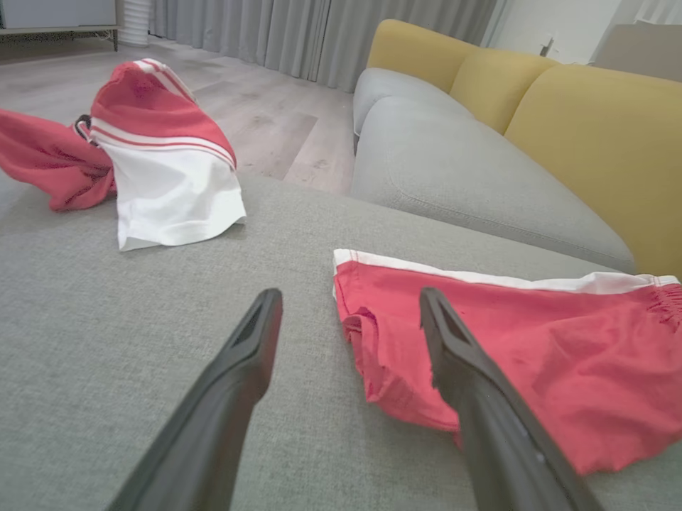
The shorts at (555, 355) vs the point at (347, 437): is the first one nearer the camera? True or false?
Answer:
False
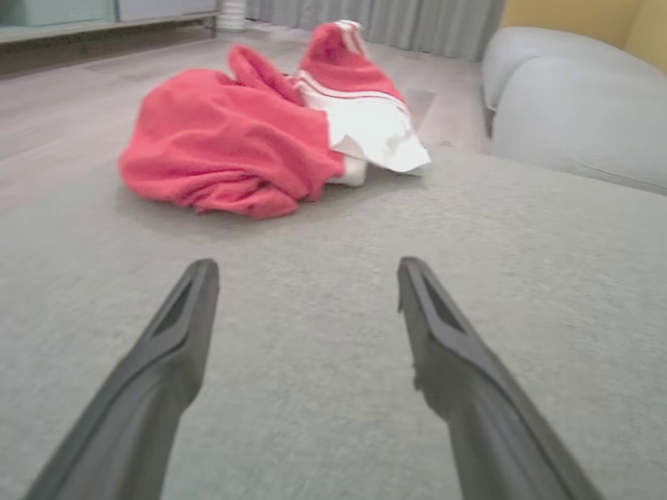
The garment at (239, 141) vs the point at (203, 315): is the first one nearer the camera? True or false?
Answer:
False
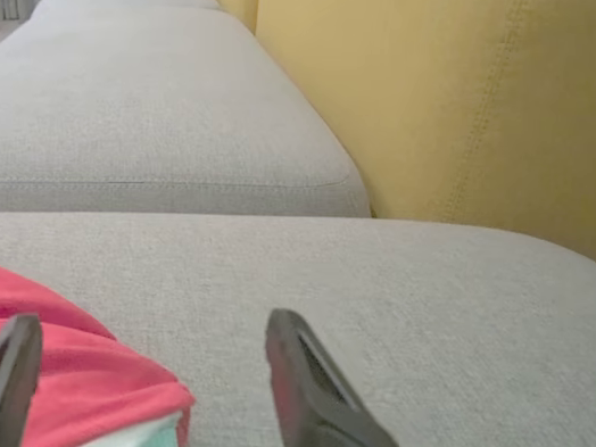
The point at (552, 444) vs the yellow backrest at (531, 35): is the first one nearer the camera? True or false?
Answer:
True
